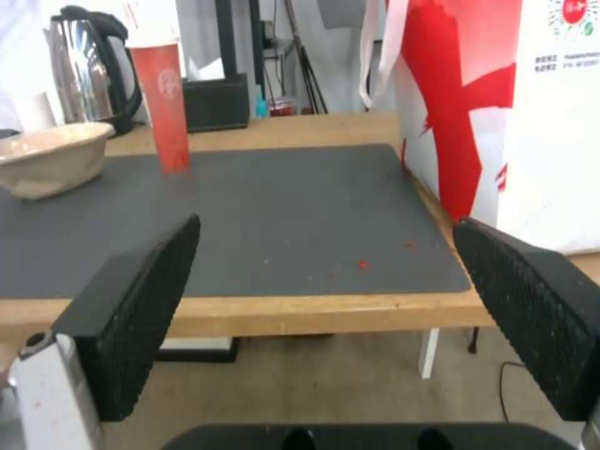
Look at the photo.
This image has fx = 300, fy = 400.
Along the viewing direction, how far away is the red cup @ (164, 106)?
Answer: Around 54.7cm.
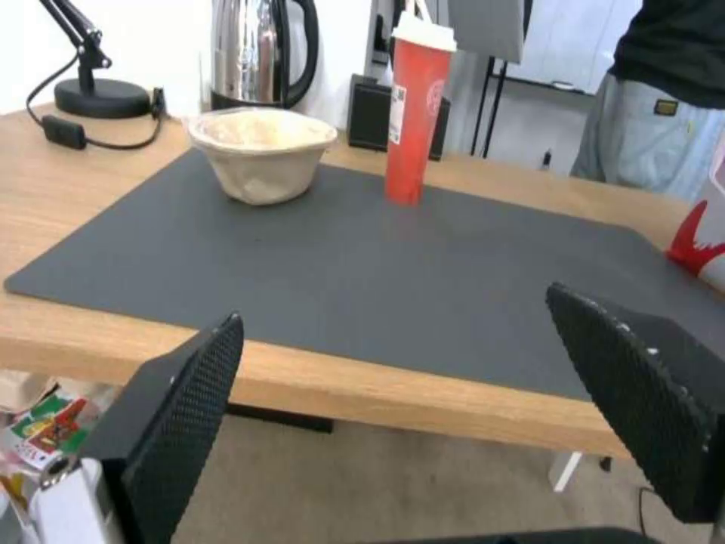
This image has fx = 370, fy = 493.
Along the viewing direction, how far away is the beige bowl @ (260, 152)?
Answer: Around 40.8cm.
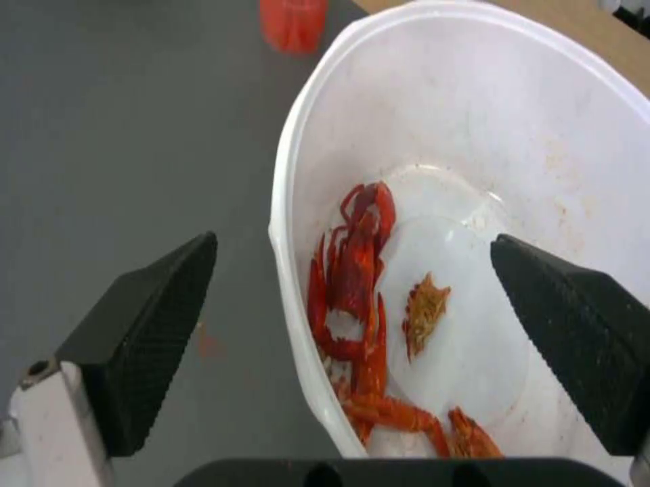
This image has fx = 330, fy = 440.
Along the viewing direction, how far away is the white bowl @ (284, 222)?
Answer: Around 12.0cm.
